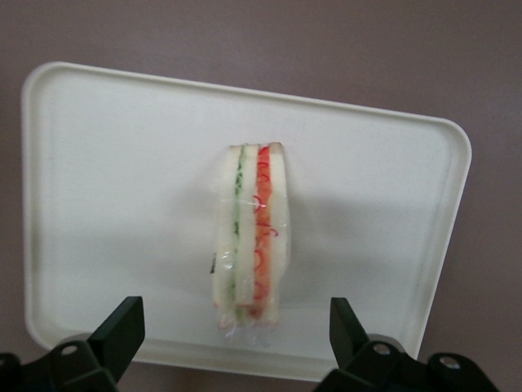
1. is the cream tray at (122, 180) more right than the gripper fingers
no
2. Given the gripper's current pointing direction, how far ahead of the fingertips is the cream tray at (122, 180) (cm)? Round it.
13 cm
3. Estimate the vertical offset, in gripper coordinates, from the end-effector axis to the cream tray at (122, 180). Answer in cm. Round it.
5 cm up
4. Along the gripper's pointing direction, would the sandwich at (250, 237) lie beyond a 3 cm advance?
yes
